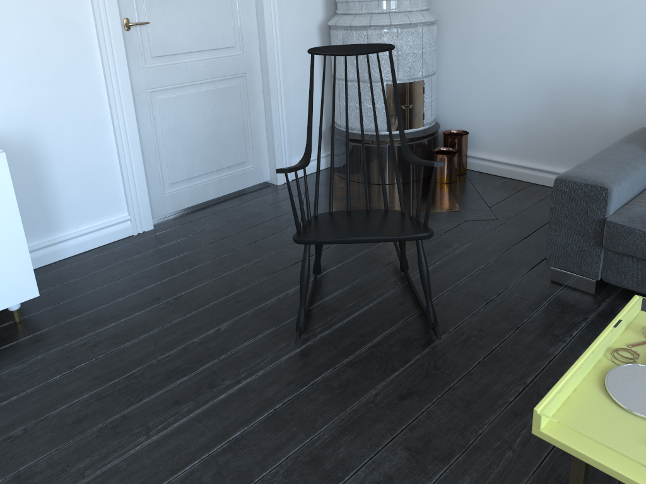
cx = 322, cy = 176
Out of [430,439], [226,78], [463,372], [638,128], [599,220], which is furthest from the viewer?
[226,78]

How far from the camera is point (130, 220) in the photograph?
3068mm

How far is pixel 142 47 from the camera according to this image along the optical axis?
3.00 m

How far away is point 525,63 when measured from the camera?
135 inches

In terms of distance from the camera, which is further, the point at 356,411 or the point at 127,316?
the point at 127,316

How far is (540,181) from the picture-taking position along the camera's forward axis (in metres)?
3.52

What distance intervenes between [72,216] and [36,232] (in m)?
0.18

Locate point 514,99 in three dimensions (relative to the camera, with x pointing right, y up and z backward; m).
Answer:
(1.22, 0.49, -3.53)

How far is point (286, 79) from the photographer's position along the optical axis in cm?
368

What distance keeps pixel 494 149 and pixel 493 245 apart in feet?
3.75

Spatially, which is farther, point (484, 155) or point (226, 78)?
point (484, 155)

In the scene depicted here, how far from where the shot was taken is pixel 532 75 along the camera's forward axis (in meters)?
3.40

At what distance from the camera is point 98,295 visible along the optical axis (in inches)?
97.6

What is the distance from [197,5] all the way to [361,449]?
2.52 m

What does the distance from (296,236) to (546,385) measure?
962mm

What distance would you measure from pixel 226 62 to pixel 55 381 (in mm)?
2052

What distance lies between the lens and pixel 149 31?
3.01 m

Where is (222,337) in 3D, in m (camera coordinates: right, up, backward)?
(-0.39, -0.62, -2.13)

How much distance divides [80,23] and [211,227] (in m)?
1.25

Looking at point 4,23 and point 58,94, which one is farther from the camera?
point 58,94

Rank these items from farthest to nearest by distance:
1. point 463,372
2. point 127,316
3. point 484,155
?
point 484,155 → point 127,316 → point 463,372

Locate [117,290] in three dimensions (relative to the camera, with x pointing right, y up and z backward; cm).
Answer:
(-93, -52, -251)

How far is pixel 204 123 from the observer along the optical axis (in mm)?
3364
